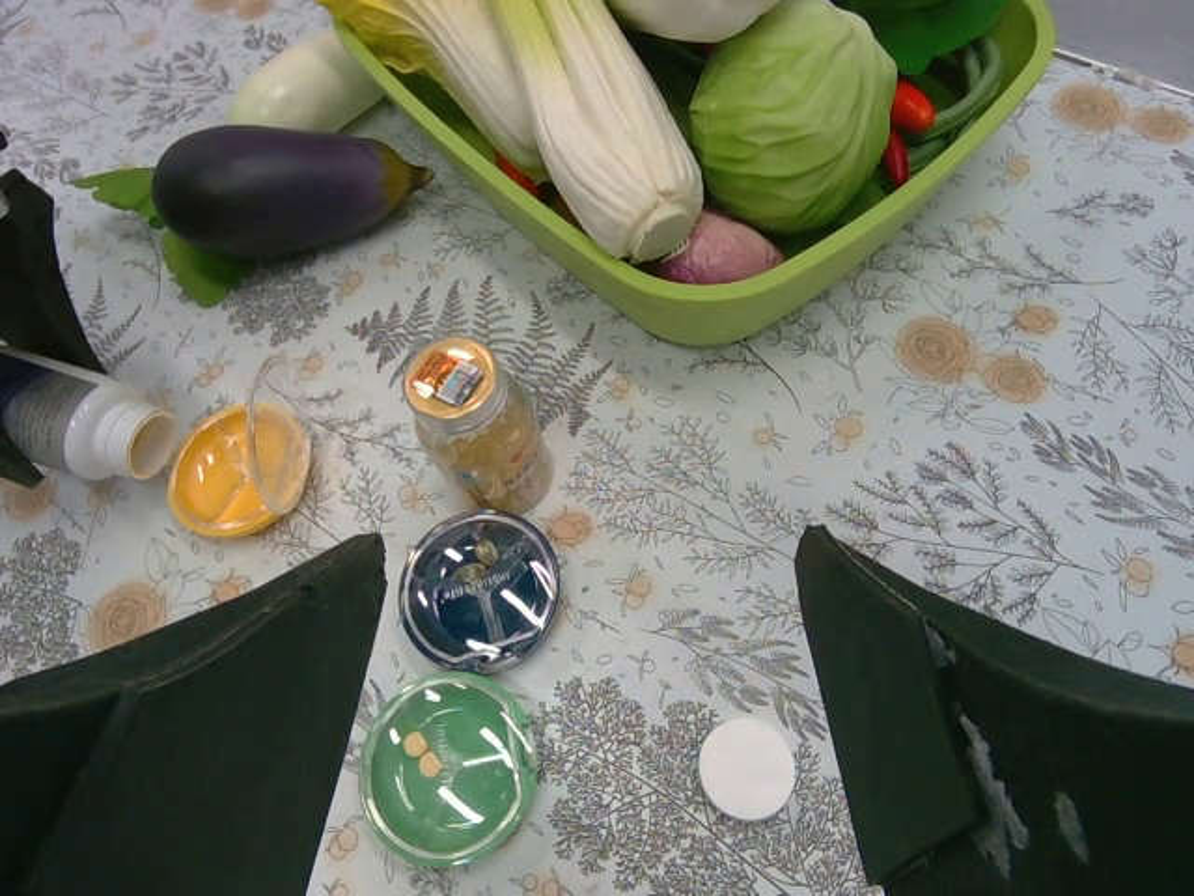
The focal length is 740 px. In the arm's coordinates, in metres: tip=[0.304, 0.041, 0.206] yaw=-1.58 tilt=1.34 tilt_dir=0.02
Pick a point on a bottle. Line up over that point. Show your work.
Bottle: at (77, 420)
Going straight down, the gripper lands at: (640, 698)
Offset right in the picture ≈ -0.250 m
Offset up in the picture ≈ 0.112 m
Picture right, in the arm's axes = (cos(yaw), sin(yaw)) = (cos(-1.58), sin(-1.58)) = (-0.009, -1.000)
Picture up, in the arm's axes = (-sin(yaw), cos(yaw)) = (1.000, -0.009)
Move = offset right × picture right + offset up × picture up = -0.250 × (-0.009, -1.000) + 0.112 × (1.000, -0.009) = (0.114, 0.249) m
Goal = tip + move = (0.304, 0.041) + (0.114, 0.249) = (0.418, 0.290) m
Distance to move = √(0.114² + 0.249²) = 0.274 m
Lined up before moving (within 0.02 m)? 0.274 ≥ 0.02, so no
